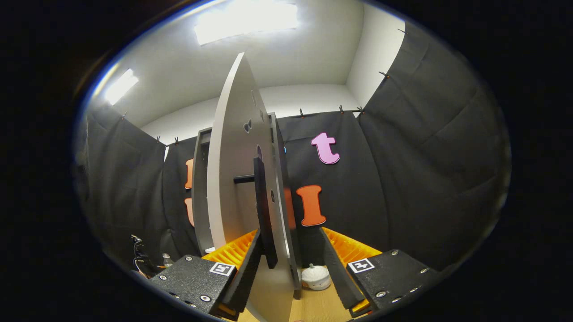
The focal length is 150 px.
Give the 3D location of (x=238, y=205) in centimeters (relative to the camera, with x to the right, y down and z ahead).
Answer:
(-5.7, 5.5, 15.4)

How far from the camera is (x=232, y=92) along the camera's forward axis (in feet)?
0.60

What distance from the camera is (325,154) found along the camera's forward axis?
0.96 m

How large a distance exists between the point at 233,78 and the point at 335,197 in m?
0.86

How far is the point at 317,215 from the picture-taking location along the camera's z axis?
816 millimetres

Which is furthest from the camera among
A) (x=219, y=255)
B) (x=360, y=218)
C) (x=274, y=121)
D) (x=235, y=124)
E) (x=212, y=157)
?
(x=360, y=218)

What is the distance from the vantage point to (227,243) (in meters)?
0.10

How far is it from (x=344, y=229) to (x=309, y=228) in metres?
0.22

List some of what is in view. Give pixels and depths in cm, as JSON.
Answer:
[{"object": "cabinet door", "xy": [228, 180], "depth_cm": 14.5}]

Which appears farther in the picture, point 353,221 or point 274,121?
point 353,221

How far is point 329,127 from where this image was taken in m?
1.04

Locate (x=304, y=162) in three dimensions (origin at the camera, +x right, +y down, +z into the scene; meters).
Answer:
(0.113, -0.015, 0.948)

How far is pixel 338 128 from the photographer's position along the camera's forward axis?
3.384 feet

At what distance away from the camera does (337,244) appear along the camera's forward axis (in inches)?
4.04

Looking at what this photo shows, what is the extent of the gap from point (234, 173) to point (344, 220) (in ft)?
2.78

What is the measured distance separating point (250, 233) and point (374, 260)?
0.393ft

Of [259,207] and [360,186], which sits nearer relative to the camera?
[259,207]

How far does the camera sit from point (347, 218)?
79.1cm
